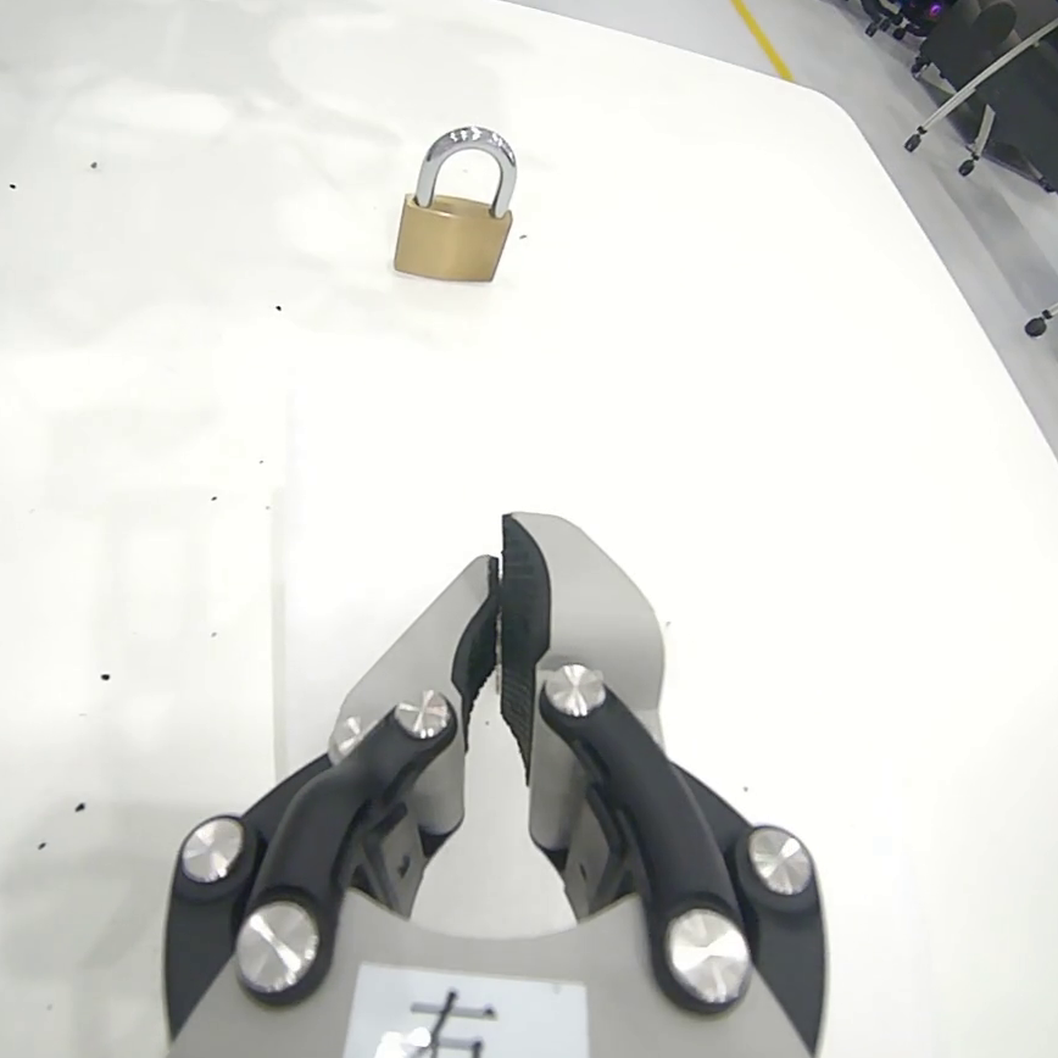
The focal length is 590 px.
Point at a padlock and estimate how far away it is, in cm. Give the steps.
Position in the image: (449, 235)
Endpoints: (446, 280), (471, 127)
Size in the image = √((471 − 446)² + (280 − 127)²) = 155 px
True size ≈ 5.9 cm
Distance = focal length × true size ÷ size in the image = 590 × 5.9 ÷ 155 = 22.5 cm
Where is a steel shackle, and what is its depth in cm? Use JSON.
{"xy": [471, 138], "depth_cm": 20.7}
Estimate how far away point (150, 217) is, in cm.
23.0
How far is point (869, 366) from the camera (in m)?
0.327
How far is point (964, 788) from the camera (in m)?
0.229
